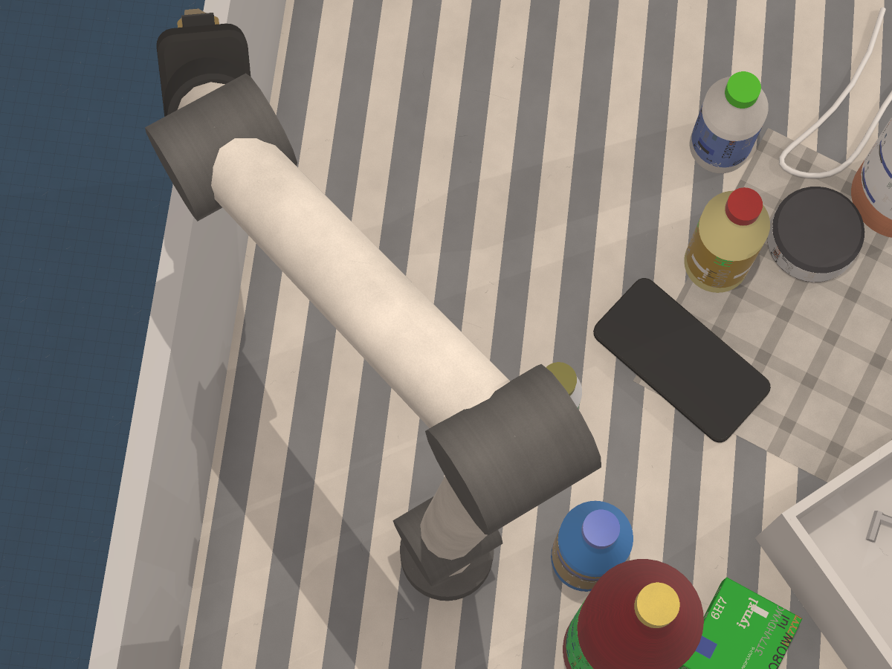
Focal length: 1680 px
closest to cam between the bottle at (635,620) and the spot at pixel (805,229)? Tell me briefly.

Looks like the bottle at (635,620).

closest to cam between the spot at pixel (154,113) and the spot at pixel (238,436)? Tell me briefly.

Looks like the spot at pixel (238,436).

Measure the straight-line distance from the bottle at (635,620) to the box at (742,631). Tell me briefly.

Looks like 0.29m.

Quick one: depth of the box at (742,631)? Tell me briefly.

1.45m from the camera.

